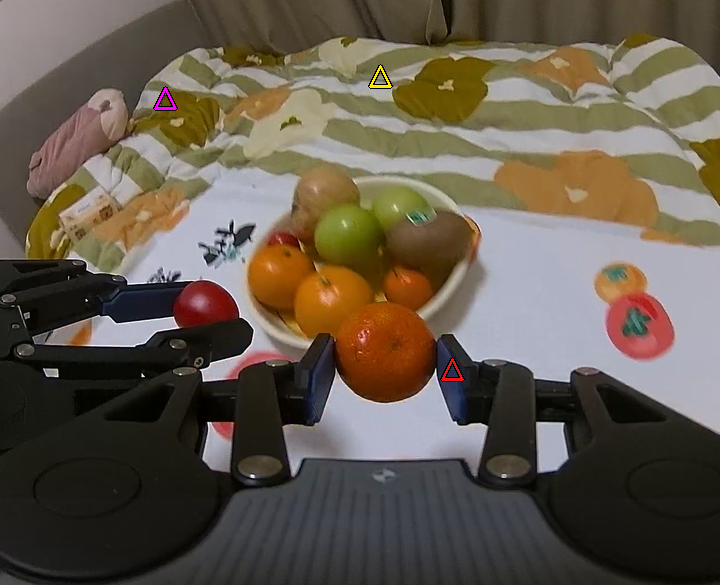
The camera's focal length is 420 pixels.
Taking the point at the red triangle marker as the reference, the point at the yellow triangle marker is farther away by 99.1 cm.
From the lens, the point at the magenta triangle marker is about 118.8 cm away.
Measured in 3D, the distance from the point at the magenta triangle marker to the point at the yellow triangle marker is 71.6 cm.
